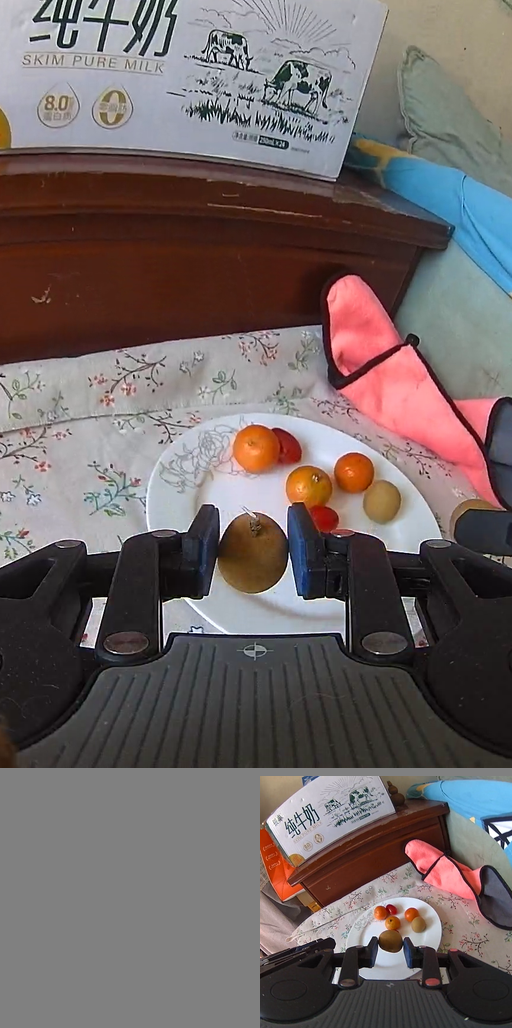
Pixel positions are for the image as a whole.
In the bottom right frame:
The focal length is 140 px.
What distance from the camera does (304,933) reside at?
427 millimetres

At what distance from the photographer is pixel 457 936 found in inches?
9.33

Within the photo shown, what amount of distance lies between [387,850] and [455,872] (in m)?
0.180

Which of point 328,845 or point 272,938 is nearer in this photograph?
point 328,845

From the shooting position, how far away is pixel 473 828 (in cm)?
23.2

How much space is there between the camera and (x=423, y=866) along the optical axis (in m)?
0.361

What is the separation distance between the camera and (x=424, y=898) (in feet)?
1.105

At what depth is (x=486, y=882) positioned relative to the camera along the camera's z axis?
248mm

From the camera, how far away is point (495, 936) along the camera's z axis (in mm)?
198

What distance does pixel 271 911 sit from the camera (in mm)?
463

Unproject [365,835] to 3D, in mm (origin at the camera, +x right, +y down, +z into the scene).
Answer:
(-49, -158, 315)

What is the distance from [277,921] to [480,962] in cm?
67.6

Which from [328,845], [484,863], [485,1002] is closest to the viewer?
[485,1002]

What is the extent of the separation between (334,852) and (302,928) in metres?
0.282

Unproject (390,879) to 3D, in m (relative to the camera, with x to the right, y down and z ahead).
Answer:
(0.012, -0.061, 0.384)

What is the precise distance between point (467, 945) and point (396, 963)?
0.130 meters

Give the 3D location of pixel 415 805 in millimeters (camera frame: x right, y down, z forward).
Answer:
(84, -282, 346)

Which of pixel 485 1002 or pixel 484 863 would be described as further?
pixel 484 863

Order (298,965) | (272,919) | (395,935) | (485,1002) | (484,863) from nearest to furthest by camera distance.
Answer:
(485,1002), (298,965), (395,935), (484,863), (272,919)

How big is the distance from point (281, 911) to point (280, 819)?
0.381 meters

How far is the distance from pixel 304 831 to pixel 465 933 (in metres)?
0.471

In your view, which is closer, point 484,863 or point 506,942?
point 506,942

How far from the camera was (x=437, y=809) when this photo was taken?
291 mm
